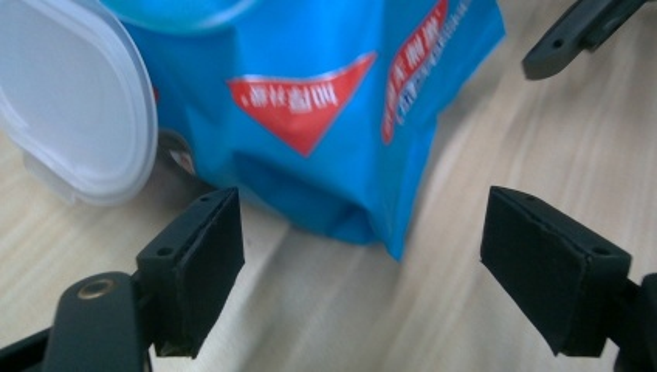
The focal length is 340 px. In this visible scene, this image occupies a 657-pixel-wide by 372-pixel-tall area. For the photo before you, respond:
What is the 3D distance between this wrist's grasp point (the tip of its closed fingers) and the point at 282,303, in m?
0.04

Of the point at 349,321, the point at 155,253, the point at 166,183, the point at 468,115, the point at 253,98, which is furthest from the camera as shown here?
the point at 468,115

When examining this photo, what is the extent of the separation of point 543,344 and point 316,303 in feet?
0.27

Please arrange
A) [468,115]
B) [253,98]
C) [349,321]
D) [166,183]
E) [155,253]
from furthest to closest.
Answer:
[468,115]
[166,183]
[349,321]
[253,98]
[155,253]

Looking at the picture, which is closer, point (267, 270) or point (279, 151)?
point (279, 151)

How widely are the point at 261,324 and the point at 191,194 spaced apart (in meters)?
0.06

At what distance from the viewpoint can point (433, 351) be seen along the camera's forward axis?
0.381 feet

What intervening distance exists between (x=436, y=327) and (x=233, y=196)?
0.09 metres

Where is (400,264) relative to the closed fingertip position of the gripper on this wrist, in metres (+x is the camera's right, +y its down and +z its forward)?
(0.018, 0.023, 0.016)

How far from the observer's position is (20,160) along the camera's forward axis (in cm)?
14.3

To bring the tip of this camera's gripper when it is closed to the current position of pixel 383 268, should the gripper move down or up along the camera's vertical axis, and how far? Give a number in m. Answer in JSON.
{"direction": "down", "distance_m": 0.024}

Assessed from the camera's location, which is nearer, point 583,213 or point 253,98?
point 253,98

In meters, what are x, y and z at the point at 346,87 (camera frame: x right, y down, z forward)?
(0.005, -0.027, 0.091)

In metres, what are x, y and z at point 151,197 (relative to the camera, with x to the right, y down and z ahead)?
(-0.073, 0.005, 0.138)

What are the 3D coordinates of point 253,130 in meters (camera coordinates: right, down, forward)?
(-0.022, -0.016, 0.096)

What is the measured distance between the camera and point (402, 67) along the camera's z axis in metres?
0.10

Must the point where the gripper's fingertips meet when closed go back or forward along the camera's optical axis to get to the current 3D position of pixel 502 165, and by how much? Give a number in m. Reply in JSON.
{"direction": "forward", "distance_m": 0.038}

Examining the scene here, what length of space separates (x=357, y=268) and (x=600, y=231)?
10.3 cm

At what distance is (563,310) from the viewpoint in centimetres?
6.5

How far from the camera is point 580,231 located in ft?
0.22

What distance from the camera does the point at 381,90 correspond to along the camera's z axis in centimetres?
9.7

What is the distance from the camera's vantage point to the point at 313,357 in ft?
0.37

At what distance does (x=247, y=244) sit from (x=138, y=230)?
1.71 inches

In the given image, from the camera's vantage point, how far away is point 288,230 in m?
0.13

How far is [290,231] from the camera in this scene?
0.438 ft

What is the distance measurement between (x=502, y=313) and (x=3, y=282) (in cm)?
18.1

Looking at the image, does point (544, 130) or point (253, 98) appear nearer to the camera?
point (253, 98)
